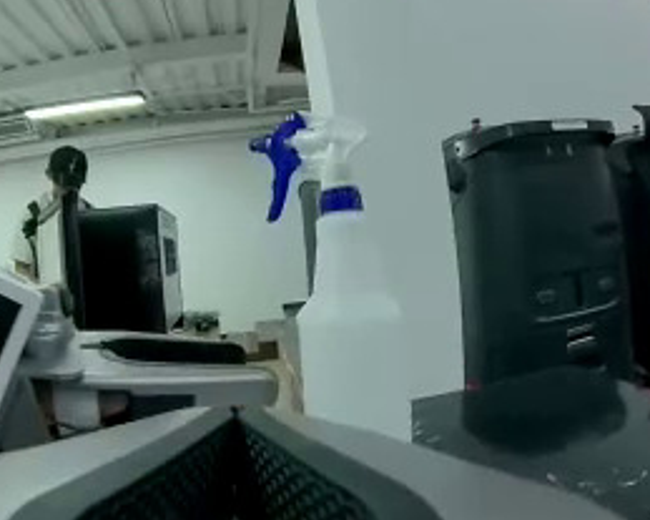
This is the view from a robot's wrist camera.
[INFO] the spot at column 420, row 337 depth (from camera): 80 centimeters
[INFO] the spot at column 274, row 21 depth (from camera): 232 centimeters
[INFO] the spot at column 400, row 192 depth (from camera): 78 centimeters
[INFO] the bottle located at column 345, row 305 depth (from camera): 25 centimeters
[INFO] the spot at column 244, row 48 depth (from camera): 280 centimeters
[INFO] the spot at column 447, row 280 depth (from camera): 81 centimeters
